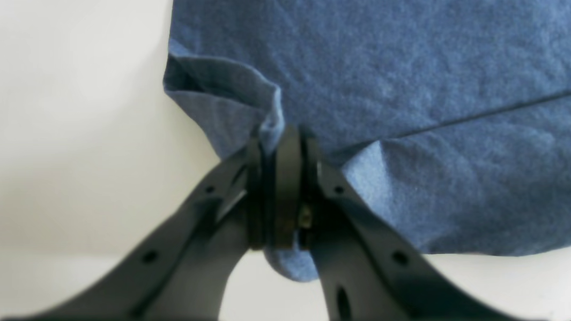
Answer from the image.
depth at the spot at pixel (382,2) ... 21.9 cm
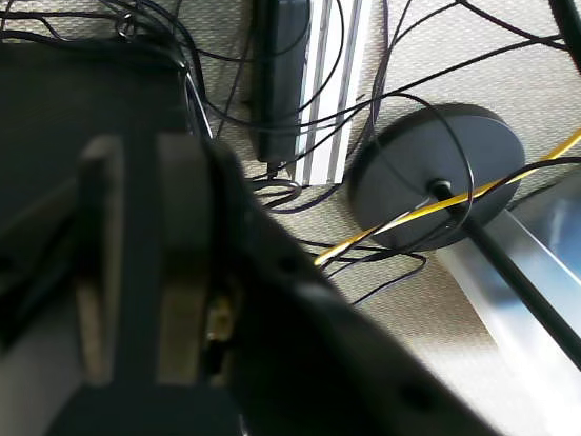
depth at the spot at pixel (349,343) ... 7.4 cm
